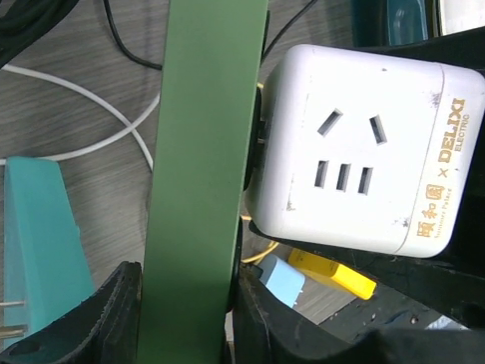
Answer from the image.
What's the minimum gripper opening that fits around the white adapter (cm)?
Answer: 5.9 centimeters
What's the distance to the white adapter from the camera position (cm)?
Answer: 10.9 centimeters
